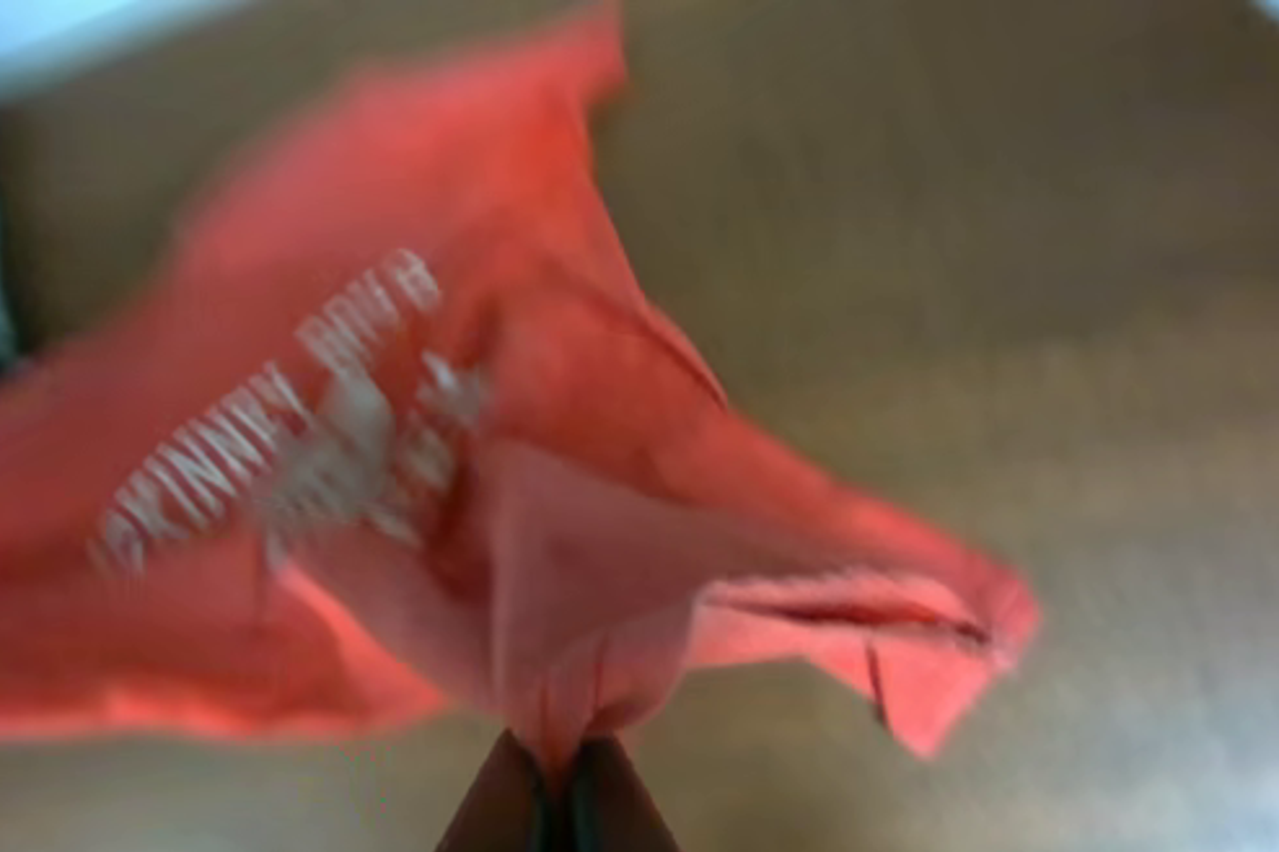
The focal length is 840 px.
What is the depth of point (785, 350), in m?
0.469
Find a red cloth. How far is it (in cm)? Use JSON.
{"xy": [387, 488], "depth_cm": 49.0}
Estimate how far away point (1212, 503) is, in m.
0.400
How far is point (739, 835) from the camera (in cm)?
42.8
